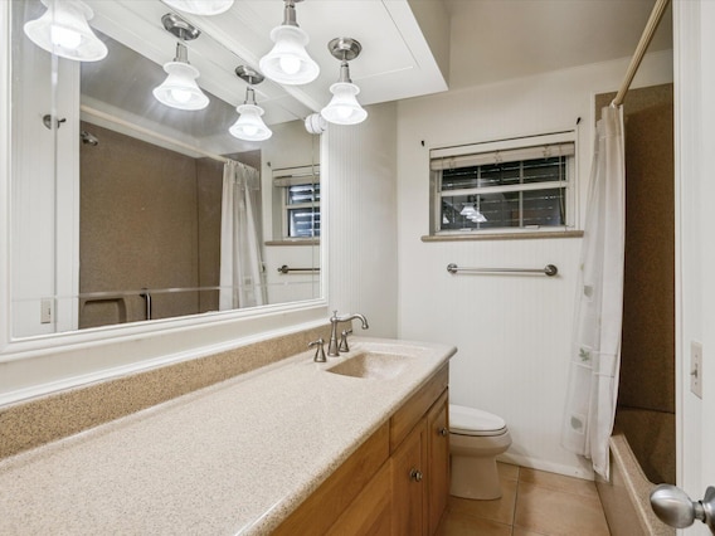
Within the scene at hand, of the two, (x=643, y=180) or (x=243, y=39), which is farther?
(x=643, y=180)

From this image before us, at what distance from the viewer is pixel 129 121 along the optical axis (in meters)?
0.96

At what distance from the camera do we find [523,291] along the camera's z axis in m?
2.28

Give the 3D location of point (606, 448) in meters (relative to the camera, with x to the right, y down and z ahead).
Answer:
(1.20, 0.87, 1.71)

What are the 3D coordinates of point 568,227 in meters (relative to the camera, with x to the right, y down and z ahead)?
(1.33, -0.26, 2.24)

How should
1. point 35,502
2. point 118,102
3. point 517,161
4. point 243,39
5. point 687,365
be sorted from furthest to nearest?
point 517,161 → point 243,39 → point 118,102 → point 687,365 → point 35,502

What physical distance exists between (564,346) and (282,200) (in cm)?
188

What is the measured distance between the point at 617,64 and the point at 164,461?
2.83 meters

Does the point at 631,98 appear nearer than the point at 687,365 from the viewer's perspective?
No

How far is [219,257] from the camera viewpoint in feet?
4.01

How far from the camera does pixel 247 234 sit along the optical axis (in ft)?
4.50

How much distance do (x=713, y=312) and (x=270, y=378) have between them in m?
1.09

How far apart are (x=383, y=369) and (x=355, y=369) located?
5.4 inches

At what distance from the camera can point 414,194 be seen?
2.60m

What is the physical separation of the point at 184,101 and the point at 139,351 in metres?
0.75

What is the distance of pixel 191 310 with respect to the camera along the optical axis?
1.10 m

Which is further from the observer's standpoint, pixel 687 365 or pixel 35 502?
pixel 687 365

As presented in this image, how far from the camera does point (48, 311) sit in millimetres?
784

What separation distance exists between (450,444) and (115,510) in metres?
1.65

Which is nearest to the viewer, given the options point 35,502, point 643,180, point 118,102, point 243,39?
point 35,502

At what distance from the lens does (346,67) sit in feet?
4.80

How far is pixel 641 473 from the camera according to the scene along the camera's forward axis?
4.71 ft

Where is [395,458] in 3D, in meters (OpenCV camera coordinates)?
(0.11, 0.56, 1.05)
